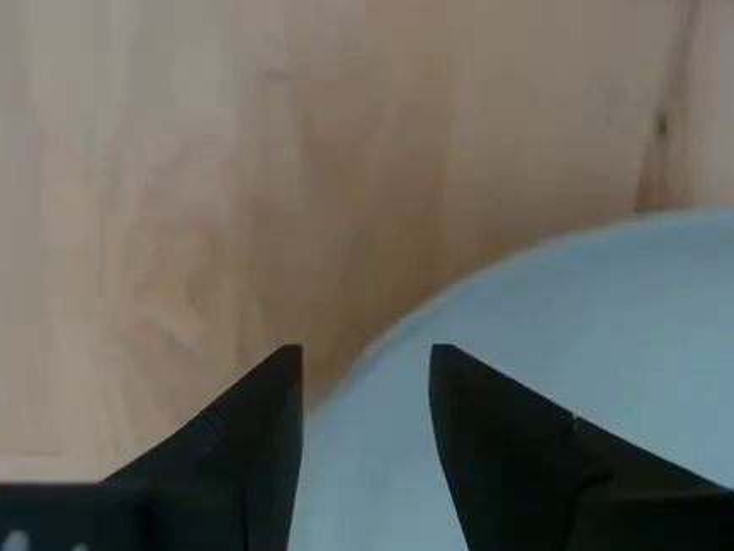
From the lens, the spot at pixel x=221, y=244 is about 0.131 m away.
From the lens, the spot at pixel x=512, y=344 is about 0.136 m away.
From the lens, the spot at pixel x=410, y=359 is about 0.134 m away.
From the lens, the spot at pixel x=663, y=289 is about 0.135 m away.
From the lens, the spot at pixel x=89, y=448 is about 0.141 m away.
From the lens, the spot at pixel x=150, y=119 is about 0.122 m away.
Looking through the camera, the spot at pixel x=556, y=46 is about 0.128 m away.
